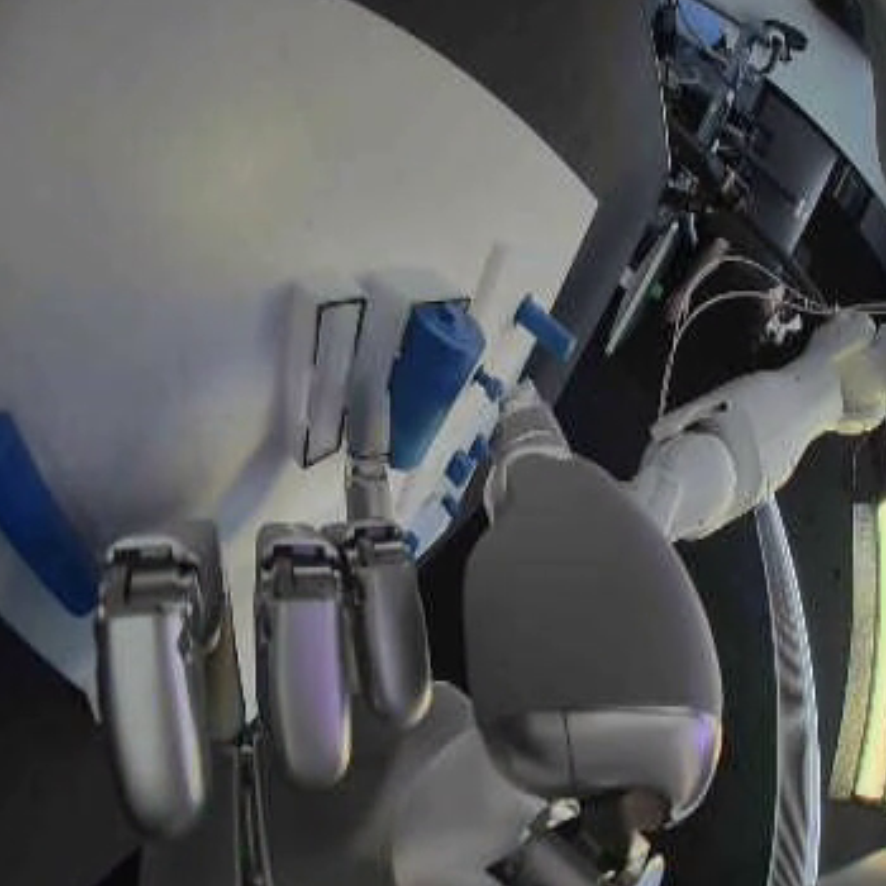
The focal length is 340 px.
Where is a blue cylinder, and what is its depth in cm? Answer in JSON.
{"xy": [441, 345], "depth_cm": 11.4}
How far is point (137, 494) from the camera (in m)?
0.081
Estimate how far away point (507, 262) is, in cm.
17.5
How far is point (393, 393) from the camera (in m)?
0.128
